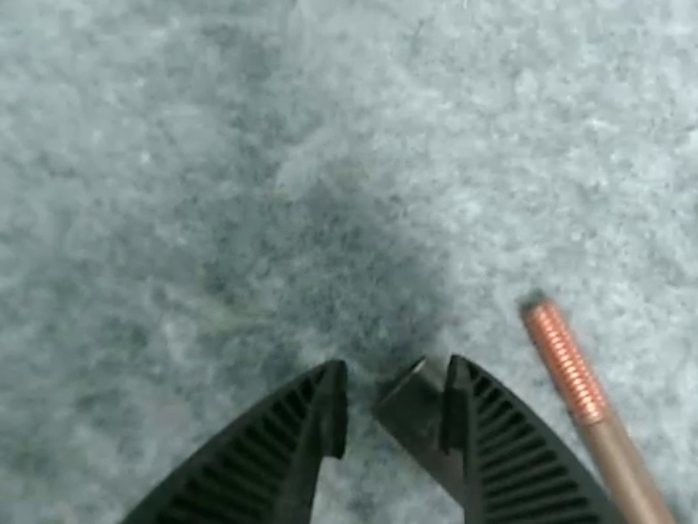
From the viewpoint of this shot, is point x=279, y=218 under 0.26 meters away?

yes

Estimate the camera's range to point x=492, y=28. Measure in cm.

about 16.0 centimeters

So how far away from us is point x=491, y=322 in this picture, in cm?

about 14.2 centimeters

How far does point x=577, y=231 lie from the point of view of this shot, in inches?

about 5.9 inches

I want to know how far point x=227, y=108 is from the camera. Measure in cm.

about 14.8 centimeters

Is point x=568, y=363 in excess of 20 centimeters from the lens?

no

